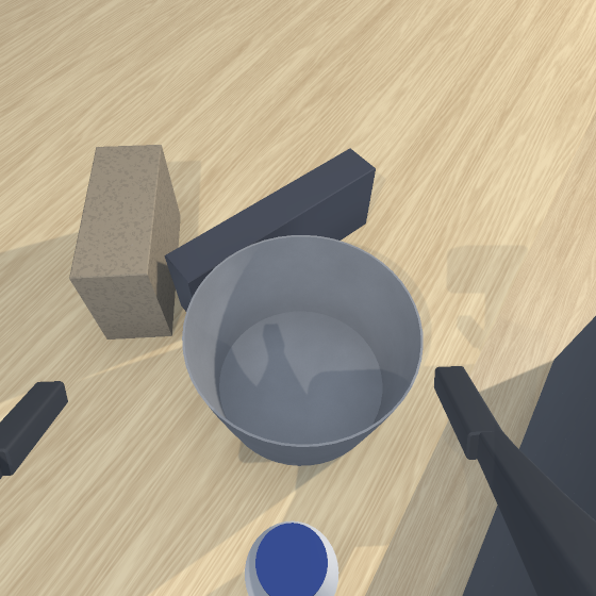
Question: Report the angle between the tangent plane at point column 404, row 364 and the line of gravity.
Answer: around 8°

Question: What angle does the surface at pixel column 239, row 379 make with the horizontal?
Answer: around 0°

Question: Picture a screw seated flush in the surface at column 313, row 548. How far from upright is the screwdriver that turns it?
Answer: around 0°

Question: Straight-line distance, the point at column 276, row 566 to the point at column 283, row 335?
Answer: around 0.22 m

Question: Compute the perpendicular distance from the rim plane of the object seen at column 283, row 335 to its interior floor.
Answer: around 0.08 m

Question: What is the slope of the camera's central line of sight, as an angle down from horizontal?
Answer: around 57°

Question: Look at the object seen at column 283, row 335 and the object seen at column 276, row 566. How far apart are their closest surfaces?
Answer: around 0.04 m

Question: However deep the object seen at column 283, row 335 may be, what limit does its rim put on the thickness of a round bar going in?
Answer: around 0.15 m

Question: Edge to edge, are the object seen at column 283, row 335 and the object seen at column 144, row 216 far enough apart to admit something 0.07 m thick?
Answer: no

